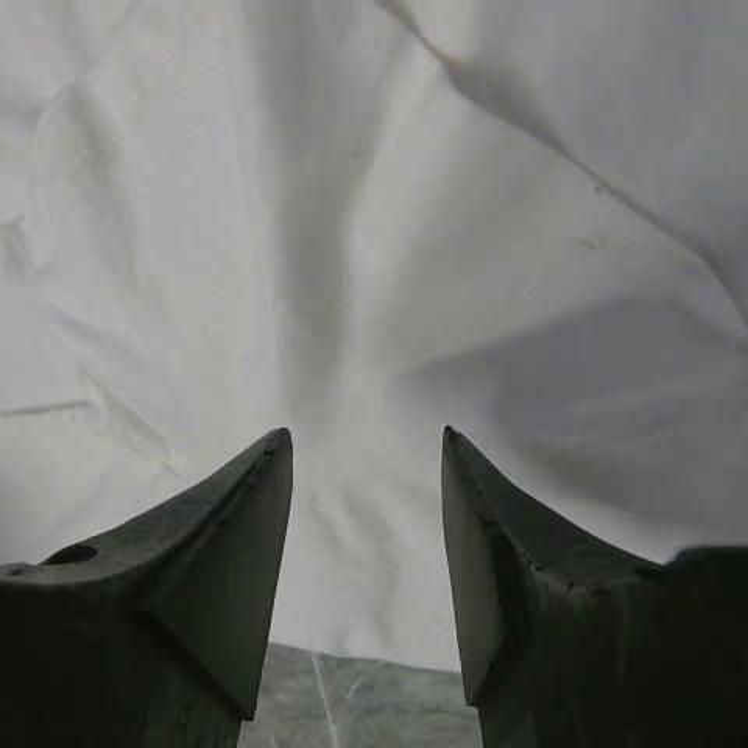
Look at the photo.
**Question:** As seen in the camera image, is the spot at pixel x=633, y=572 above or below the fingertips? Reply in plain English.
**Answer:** The spot at pixel x=633, y=572 appears below the fingertips in the camera image.

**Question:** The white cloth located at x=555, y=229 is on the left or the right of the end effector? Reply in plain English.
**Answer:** The side of the gripper that the white cloth located at x=555, y=229 is on is the right.

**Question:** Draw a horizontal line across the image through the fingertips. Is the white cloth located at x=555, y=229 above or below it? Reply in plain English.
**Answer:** In the image, the white cloth located at x=555, y=229 is above the fingertips.

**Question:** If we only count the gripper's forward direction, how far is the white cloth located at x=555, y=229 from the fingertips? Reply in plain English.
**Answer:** To be level with the white cloth located at x=555, y=229, the gripper must still advance 34 mm.

